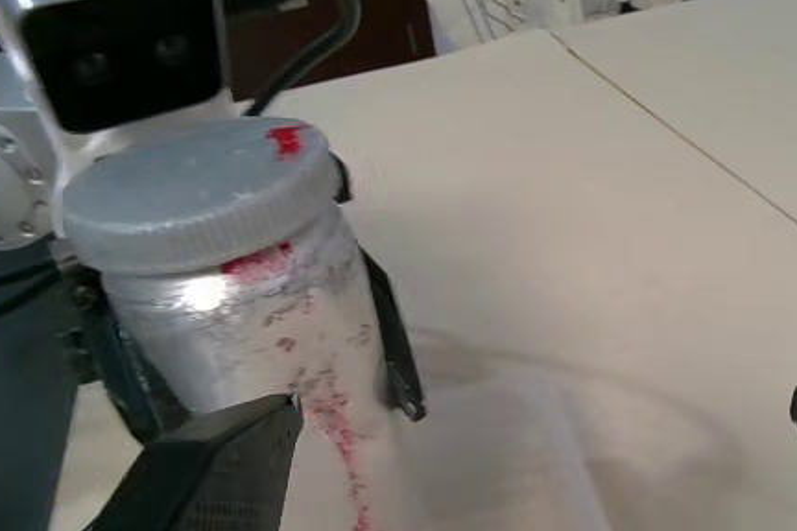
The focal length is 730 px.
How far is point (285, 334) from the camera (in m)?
0.145
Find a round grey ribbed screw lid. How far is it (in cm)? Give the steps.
Pixel: (196, 198)
Edge pixels: (73, 243), (328, 151)
Apparent size = √((328 - 73)² + (243 - 151)²) = 271 px
True size ≈ 5.0 cm
Depth = focal length × true size / apparent size = 730 × 5.0 / 271 = 13.5 cm
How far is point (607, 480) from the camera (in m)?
0.295
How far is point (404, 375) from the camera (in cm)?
18.1
